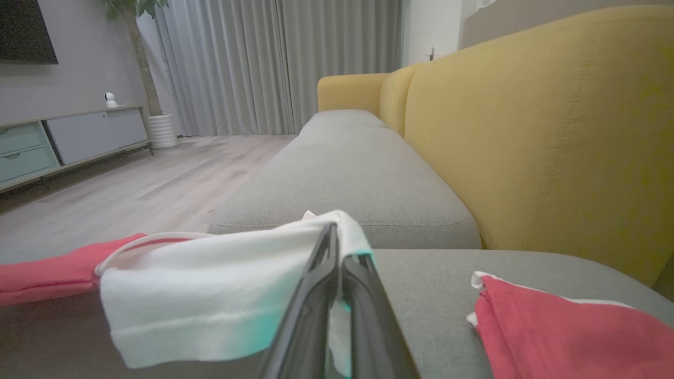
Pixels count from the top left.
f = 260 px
Which is nearer to us in this shot, the yellow backrest at pixel 526,132 or point 177,276? Tell me briefly.
Answer: Point 177,276, it seems.
What depth would a depth sensor at the camera report for point 62,12 in m? Tell me briefly.
Answer: About 1.9 meters from the camera.
In terms of distance to the camera, which is greater: point 169,165 or point 190,61? Tell me briefly.
Answer: It's point 190,61.
From this vantage point, how far off is point 365,115 in m? Tell me briefly.
Answer: I'd estimate 2.0 meters.
the depth at point 300,102 in m? Tell me briefly.
Answer: It's 3.4 meters away.
Find the real distance, not the image one, between the yellow backrest at pixel 526,132 and point 190,61. Answer in m. Tell me briefly.
Answer: About 4.0 meters.
I'm wondering how far point 461,16 is from point 169,165. Answer in m. Tell me briefly.
Answer: Approximately 2.4 meters.
what depth is point 461,16 at
Answer in m. Tell me briefly.
Answer: Point 461,16 sits about 1.4 meters away.
